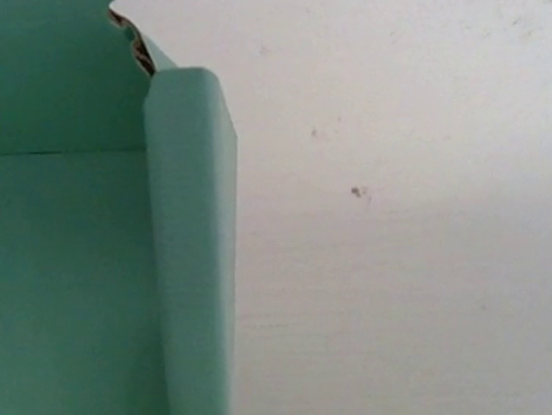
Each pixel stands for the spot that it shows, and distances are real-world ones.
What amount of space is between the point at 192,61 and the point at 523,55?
0.10 metres

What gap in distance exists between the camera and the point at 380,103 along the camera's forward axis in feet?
0.57

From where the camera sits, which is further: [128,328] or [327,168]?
[327,168]

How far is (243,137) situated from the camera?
6.55 inches

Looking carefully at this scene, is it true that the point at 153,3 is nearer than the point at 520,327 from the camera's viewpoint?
No

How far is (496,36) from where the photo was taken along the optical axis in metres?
0.19

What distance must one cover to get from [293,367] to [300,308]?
0.047 feet

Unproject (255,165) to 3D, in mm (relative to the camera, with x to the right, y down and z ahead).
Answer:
(-6, -11, 163)

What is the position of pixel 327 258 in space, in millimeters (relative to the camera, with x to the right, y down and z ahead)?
(12, 13, 154)

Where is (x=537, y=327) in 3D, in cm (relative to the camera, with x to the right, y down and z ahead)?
(6.2, 2.9, 15.3)

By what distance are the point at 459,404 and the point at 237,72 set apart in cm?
10.4

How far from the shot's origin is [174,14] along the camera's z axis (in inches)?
7.13

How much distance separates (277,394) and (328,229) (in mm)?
43

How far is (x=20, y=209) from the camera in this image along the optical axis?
0.14 meters

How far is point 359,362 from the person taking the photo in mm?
144

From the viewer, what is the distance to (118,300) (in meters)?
0.13

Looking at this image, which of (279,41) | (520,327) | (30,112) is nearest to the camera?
(30,112)

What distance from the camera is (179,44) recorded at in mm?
177

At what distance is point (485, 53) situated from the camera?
0.607 ft

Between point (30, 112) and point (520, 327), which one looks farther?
point (520, 327)

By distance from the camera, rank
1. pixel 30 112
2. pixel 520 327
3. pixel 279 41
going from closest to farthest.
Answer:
pixel 30 112
pixel 520 327
pixel 279 41

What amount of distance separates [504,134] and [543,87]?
0.02 meters

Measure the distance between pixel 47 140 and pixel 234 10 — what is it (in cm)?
7.4
